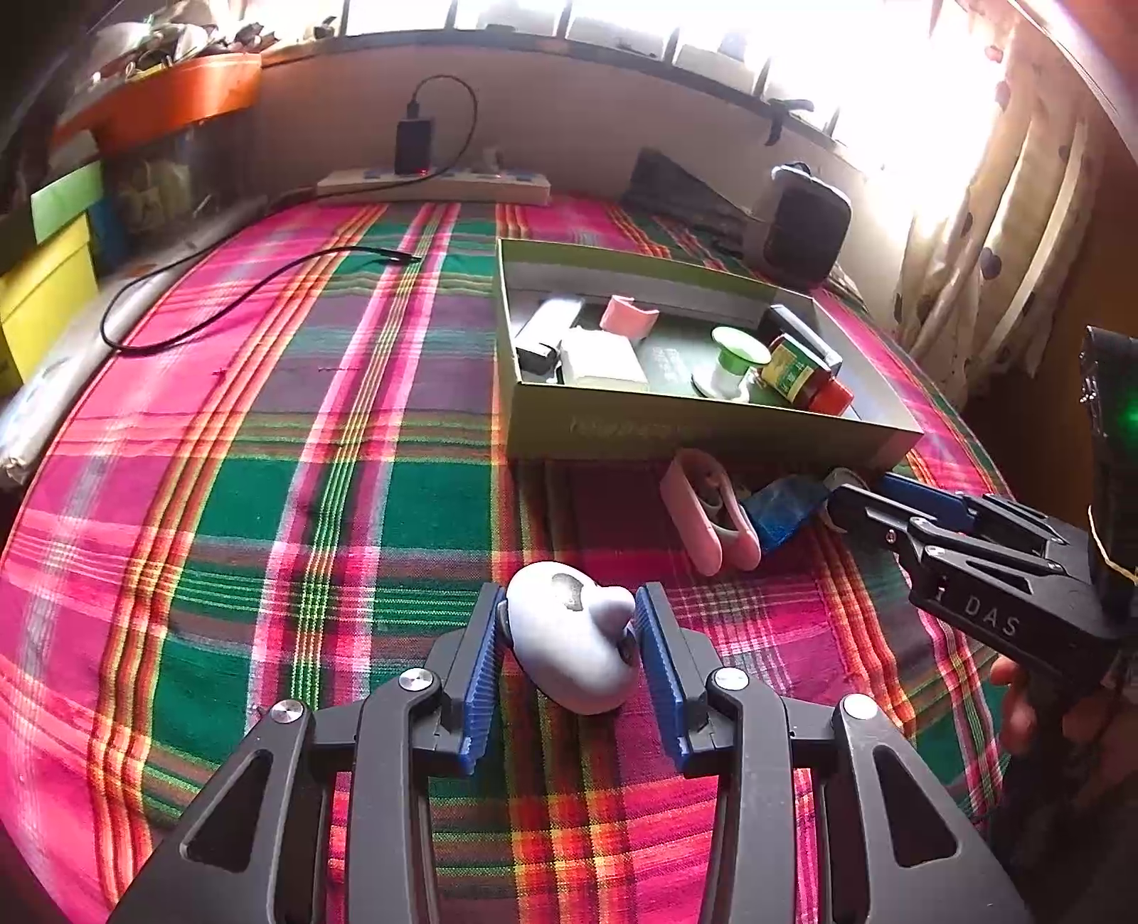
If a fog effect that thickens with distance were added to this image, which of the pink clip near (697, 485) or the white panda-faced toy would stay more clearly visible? The white panda-faced toy.
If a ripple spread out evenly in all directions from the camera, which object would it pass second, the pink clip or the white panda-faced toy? The pink clip.
